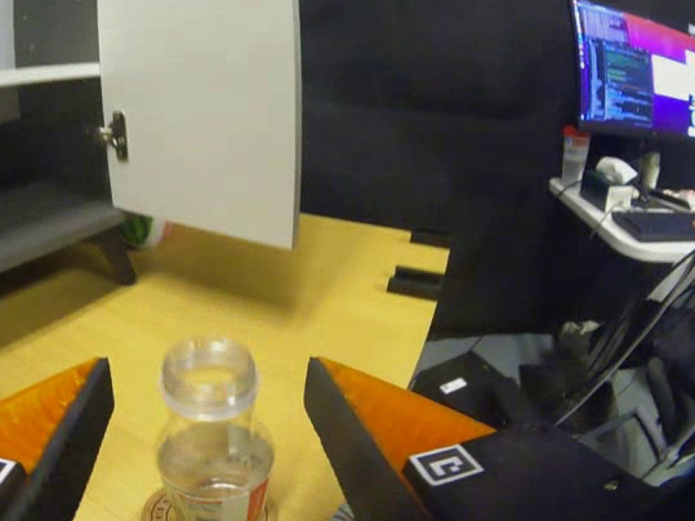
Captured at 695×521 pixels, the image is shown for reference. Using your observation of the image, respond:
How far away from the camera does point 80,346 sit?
372 millimetres

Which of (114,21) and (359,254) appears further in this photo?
(359,254)

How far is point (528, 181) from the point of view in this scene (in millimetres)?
1256

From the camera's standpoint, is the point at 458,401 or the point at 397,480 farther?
the point at 458,401

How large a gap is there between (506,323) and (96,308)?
1.42m

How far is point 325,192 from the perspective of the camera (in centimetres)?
119.5

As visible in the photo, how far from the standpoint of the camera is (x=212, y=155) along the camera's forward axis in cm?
35.3

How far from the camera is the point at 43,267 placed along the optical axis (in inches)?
19.26

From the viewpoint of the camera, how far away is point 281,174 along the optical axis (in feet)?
1.11

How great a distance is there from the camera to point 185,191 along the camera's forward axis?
38.4 centimetres

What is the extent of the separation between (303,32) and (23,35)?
75.4 centimetres

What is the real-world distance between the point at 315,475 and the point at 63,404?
256mm

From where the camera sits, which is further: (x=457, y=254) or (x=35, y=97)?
(x=457, y=254)

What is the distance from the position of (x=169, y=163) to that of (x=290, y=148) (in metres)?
0.14

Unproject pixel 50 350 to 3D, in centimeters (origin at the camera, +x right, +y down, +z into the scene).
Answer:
(-30.4, 12.7, 35.4)

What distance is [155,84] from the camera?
0.34m

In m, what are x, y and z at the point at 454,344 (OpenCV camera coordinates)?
(0.411, 0.355, 1.478)

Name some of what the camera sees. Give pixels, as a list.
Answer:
- clear uncapped bottle [213,449]
- monitor [638,68]
